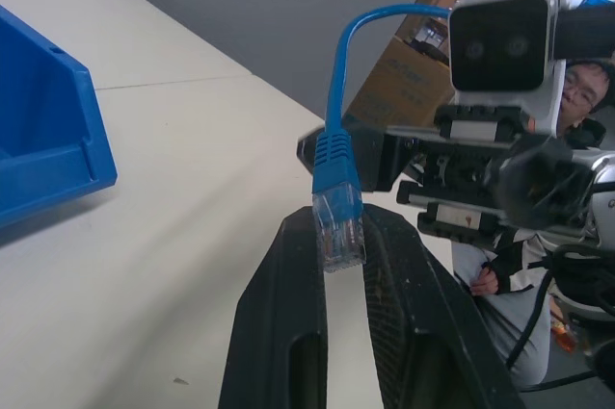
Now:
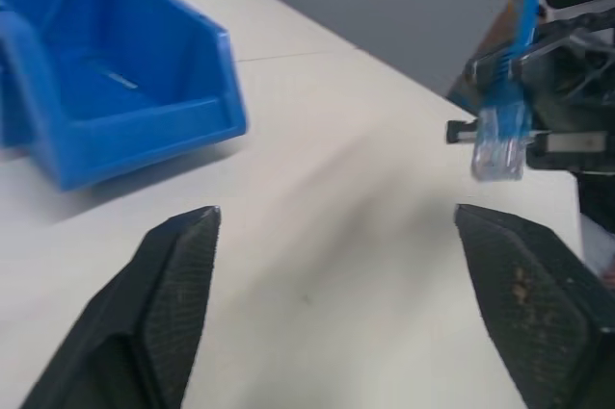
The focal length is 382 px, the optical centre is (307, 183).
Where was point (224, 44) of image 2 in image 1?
[84, 84]
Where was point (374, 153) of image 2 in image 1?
[263, 191]
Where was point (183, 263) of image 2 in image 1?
on the gripper
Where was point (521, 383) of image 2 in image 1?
on the gripper
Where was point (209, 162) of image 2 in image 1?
[69, 216]
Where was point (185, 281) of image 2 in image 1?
on the gripper
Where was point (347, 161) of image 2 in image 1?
[234, 202]
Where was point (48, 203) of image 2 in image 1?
out of view
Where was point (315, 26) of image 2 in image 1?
[208, 48]
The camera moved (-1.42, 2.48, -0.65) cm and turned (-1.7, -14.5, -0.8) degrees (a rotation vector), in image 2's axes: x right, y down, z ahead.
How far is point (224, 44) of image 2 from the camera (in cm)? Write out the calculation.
Same point in image 1: (84, 84)
Lens distortion: small
Corrected for the turn = (84, 84) rotated by (1.7, 14.5, 0.8) degrees = (199, 80)
Disparity in y = 80 - 44 = 36 px
Pixels from centre = 80 - 183 = -103 px
Depth = (focal length × move down - pixels from centre × move ahead) / disparity = (382 × 2.48 - (-103) × (-0.65)) / 36 = (947.36 - 66.95) / 36 = 880.41 / 36 = 24.5 cm
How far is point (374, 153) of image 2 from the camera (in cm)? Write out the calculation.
Same point in image 1: (263, 191)
Lens distortion: small
Corrected for the turn = (263, 191) rotated by (1.7, 14.5, 0.8) degrees = (360, 180)
Disparity in y = 180 - 153 = 27 px
Pixels from centre = 180 - 183 = -3 px
Depth = (focal length × move down - pixels from centre × move ahead) / disparity = (382 × 2.48 - (-3) × (-0.65)) / 27 = (947.36 - 1.95) / 27 = 945.41 / 27 = 35.0 cm
